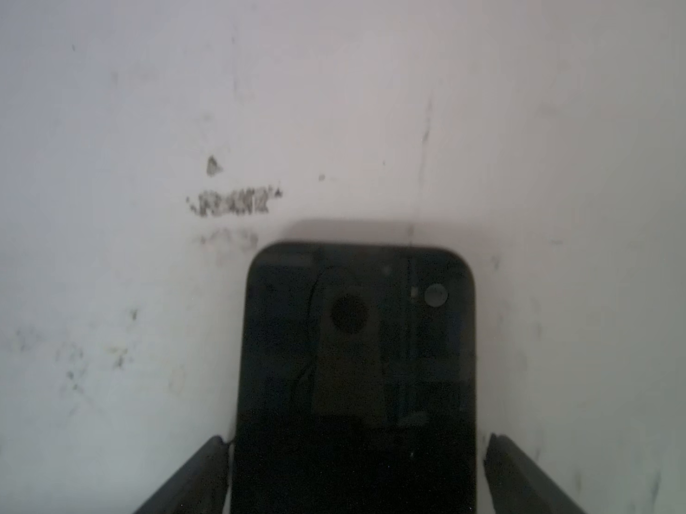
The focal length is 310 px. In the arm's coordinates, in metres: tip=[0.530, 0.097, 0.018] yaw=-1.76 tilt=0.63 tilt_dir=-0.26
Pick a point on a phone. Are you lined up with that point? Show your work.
Phone: pixel (355, 466)
Going straight down, the gripper lands at: (358, 452)
Offset right in the image ≈ -0.001 m
Offset up in the image ≈ -0.003 m
Image right, in the arm's axes = (cos(yaw), sin(yaw)) = (cos(-1.76), sin(-1.76)) = (-0.188, -0.982)
Image up, in the arm's axes = (-sin(yaw), cos(yaw)) = (0.982, -0.188)
Move = offset right · image right + offset up · image up = -0.001 · (-0.188, -0.982) + (-0.003) · (0.982, -0.188) = (-0.003, 0.002) m
Goal = tip + move = (0.530, 0.097) + (-0.003, 0.002) = (0.527, 0.099) m
Distance to move = √((-0.003)² + 0.002²) = 0.004 m
Lined up (within 0.02 m)? 0.004 < 0.02, so yes
